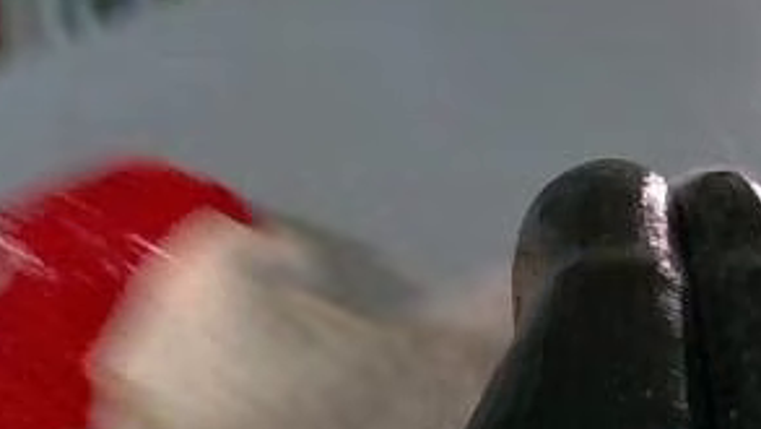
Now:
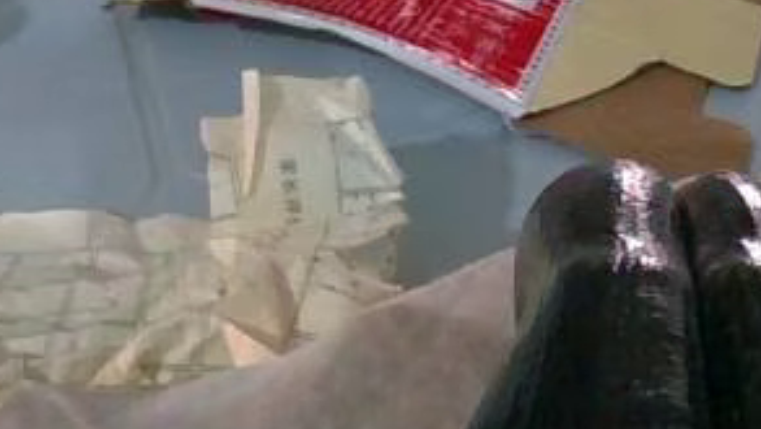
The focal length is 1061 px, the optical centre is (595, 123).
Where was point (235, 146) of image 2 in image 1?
out of view
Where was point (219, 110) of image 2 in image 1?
hidden
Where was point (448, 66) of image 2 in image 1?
hidden
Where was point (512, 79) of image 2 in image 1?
out of view
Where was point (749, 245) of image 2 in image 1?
on the gripper
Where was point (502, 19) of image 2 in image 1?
out of view
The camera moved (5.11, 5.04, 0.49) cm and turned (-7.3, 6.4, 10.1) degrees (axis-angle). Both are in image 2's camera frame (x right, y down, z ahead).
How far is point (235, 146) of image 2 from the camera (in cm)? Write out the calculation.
In image 1: out of view, so can't triangulate
Depth by eye ≈ 21.0 cm
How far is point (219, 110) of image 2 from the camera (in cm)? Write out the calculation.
In image 1: hidden, so can't triangulate
Depth by eye ≈ 25.9 cm
